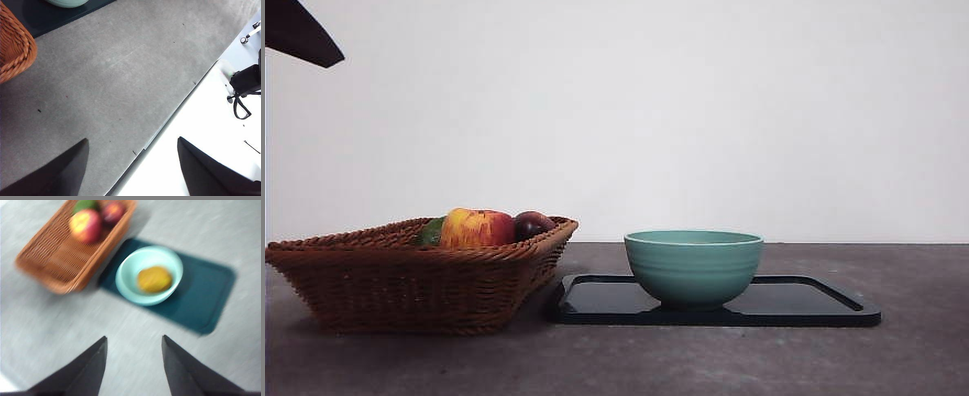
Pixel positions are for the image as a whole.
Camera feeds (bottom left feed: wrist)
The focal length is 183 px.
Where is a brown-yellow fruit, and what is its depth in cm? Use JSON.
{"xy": [154, 279], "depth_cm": 34.8}
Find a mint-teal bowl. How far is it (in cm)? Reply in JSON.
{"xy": [122, 279], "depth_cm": 36.6}
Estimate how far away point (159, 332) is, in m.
0.36
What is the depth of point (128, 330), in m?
0.37
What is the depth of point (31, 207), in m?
0.62
